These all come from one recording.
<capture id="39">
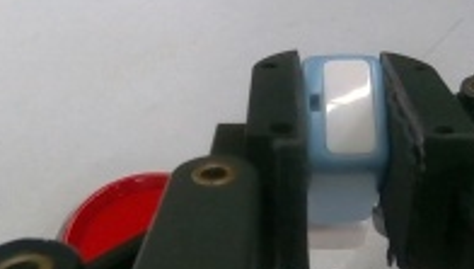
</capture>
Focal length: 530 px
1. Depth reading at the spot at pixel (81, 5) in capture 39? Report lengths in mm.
336 mm
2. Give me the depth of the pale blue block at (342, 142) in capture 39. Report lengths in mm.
97 mm
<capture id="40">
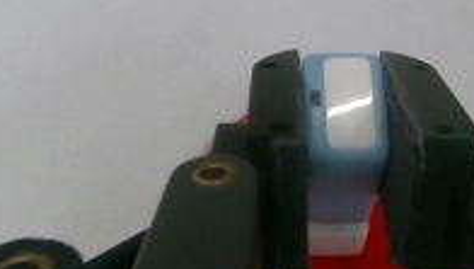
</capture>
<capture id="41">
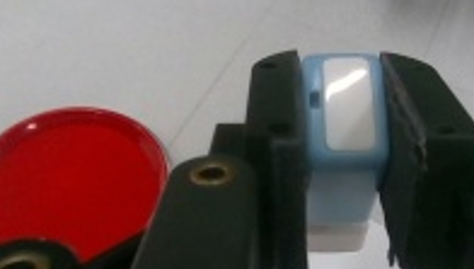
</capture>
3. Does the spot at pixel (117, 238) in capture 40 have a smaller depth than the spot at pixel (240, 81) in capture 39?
yes
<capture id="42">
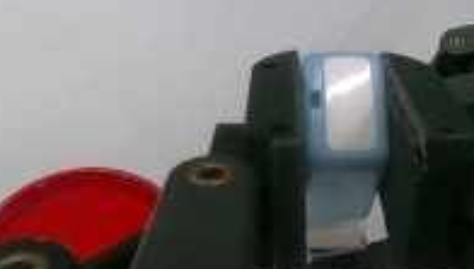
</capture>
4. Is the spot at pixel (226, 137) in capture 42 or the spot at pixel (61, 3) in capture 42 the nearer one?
the spot at pixel (226, 137) in capture 42
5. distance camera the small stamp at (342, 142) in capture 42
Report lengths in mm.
98 mm
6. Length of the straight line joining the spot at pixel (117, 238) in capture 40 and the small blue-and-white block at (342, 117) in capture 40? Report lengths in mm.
82 mm
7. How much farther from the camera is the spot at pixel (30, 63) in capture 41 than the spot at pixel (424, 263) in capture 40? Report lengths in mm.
180 mm
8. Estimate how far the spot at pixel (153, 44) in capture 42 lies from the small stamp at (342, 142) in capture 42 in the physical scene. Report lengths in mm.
214 mm
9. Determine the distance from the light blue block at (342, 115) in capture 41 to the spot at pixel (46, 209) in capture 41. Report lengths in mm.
146 mm
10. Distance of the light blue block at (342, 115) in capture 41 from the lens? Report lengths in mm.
100 mm
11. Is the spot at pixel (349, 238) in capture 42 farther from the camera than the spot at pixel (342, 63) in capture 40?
yes
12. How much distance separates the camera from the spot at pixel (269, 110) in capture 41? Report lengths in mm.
93 mm
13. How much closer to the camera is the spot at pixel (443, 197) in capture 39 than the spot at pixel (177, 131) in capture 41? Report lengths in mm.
166 mm
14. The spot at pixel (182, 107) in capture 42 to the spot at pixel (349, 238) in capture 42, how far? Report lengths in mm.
154 mm
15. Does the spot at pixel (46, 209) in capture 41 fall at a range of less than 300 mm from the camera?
yes
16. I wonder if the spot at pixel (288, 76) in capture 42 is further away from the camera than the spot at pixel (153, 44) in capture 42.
no
